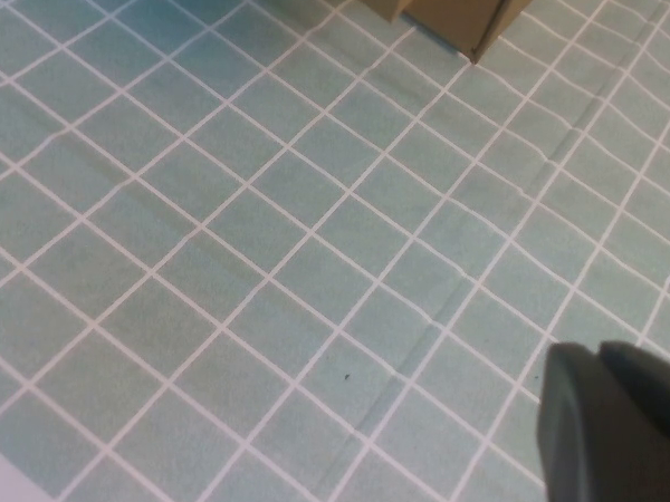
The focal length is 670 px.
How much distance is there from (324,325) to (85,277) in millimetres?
123

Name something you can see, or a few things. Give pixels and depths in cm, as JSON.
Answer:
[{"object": "box", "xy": [461, 12], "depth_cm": 45.7}]

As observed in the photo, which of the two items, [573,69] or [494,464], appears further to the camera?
[573,69]

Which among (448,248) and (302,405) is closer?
(302,405)

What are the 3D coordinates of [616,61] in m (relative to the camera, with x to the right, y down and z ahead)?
(0.214, -0.144, 0.520)

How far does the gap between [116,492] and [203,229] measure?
0.141 metres

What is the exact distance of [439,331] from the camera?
368 mm

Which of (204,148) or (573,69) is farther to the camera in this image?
(573,69)

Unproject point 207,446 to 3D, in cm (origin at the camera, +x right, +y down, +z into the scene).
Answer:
(-5.9, 9.0, 31.0)

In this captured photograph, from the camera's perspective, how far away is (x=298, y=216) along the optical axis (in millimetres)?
385

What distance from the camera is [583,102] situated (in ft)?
1.605

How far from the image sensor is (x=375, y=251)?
1.264 ft

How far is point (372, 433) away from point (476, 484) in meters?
0.056

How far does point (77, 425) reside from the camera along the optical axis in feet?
0.992

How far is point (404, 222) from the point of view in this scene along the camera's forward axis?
15.74 inches

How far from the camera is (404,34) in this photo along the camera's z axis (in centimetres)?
48.1

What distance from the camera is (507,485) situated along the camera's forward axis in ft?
1.092

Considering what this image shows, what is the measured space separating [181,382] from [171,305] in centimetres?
4.1
